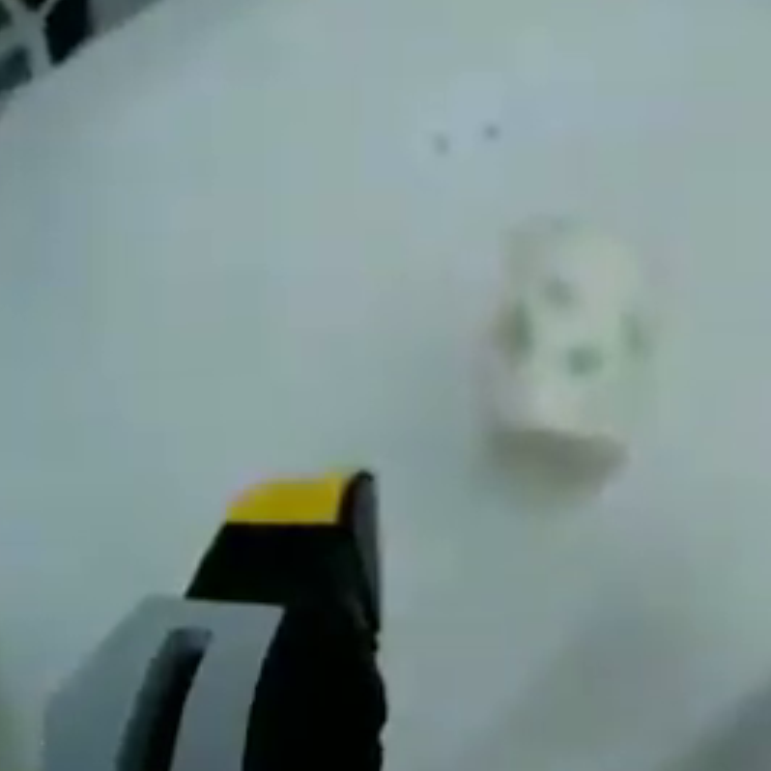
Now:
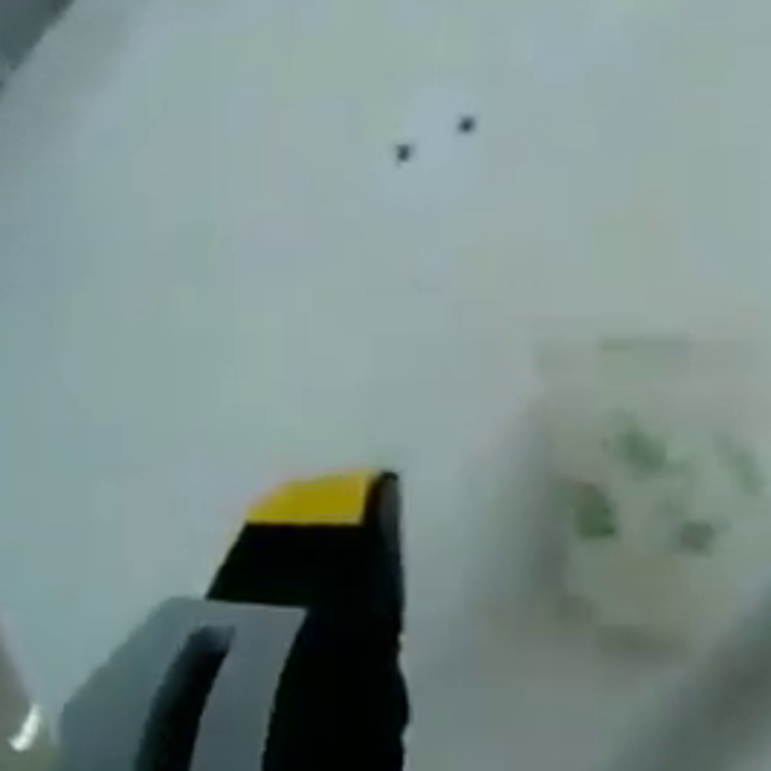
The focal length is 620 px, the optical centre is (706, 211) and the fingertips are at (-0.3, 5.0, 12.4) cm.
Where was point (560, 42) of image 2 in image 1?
[572, 96]
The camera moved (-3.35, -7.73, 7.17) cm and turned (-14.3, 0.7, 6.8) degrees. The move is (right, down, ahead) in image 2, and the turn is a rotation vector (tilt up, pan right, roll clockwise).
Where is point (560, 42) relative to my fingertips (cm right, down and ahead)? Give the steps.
Match in image 1: (572, 96)
Lens distortion: small
Corrected for the turn = (572, 96) rotated by (14.3, -0.7, -6.8) degrees = (530, -56)
Parallax in y = -56 − 42 = -98 px
Pixels from centre = -56 − 211 = -267 px
Depth = (focal length × move down − pixels from centre × move ahead) / parallax = (620 × (-7.73) − (-267) × 7.17) / (-98) = (-4792.6 − (-1914.39)) / (-98) = -2878.21 / (-98) = 29.4 cm
Right of the camera ≈ -7.3 cm
Down from the camera ≈ -8.4 cm
From the fingertips = (right, down, depth) − fingertips = (-7.3, -8.4, 29.4) − (-0.3, 5.0, 12.4) = (-7.0, -13.4, 17.0) cm
Between the fingers? no
